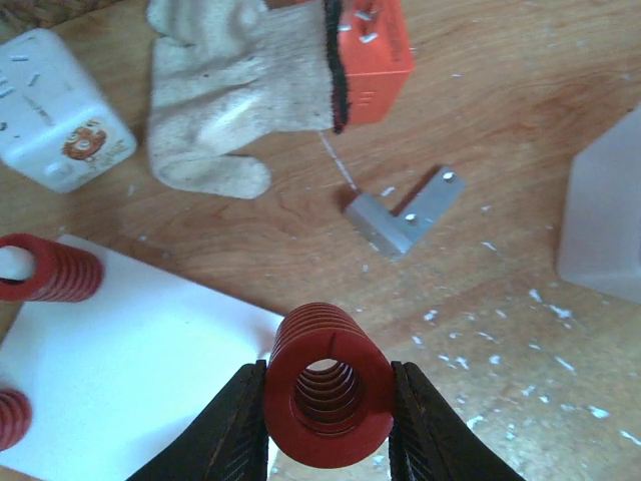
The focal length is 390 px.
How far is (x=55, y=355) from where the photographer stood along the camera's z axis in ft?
0.692

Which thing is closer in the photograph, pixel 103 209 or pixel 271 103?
pixel 271 103

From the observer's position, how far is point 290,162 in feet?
0.847

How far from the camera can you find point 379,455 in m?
0.229

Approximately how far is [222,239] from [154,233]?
0.138 ft

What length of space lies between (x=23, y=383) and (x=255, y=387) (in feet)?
0.665

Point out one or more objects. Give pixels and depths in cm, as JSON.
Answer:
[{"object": "white knit glove", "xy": [230, 90], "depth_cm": 21.1}, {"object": "red coil spring", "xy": [44, 269], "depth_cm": 16.9}, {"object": "orange box", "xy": [370, 54], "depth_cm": 21.2}, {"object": "white square base plate", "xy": [149, 370], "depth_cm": 21.4}, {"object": "grey metal L-bracket", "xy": [402, 215], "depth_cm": 24.9}, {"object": "translucent plastic tub", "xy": [606, 221], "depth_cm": 22.0}]

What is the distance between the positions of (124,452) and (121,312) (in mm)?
74

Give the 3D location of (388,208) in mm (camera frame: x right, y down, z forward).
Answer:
(40, -24, 259)

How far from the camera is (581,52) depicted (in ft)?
0.975

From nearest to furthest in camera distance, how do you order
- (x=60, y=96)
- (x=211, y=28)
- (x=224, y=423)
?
(x=224, y=423), (x=60, y=96), (x=211, y=28)

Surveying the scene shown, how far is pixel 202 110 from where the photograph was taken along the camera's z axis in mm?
208

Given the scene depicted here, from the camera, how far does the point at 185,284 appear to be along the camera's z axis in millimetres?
224

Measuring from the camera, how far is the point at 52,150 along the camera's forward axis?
0.652 feet

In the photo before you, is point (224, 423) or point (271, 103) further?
point (271, 103)

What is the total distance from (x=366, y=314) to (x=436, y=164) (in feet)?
0.370

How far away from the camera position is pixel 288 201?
0.253 metres

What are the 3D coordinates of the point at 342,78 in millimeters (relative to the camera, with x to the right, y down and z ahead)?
(7, -82, 191)
